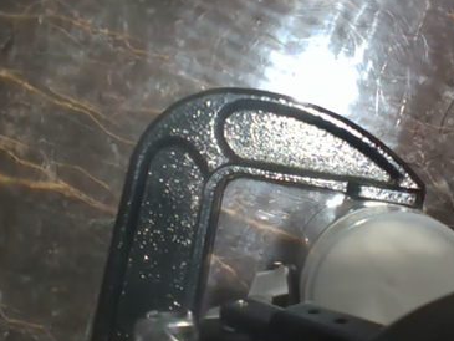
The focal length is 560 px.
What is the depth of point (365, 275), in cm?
20.7
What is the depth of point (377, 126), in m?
0.283
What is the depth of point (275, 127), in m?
0.266
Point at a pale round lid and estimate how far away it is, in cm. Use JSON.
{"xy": [389, 261], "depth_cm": 20.7}
